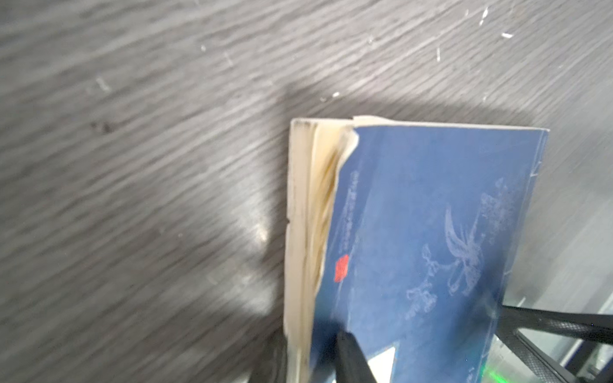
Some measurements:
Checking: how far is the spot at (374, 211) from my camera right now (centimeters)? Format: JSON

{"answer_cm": 9.1}

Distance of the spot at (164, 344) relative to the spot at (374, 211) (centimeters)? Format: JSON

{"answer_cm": 6.8}

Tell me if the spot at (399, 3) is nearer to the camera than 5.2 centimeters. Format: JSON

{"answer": false}

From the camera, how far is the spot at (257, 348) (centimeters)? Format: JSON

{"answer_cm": 9.3}

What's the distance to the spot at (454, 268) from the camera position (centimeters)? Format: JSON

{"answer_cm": 12.6}

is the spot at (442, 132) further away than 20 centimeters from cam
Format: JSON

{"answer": false}

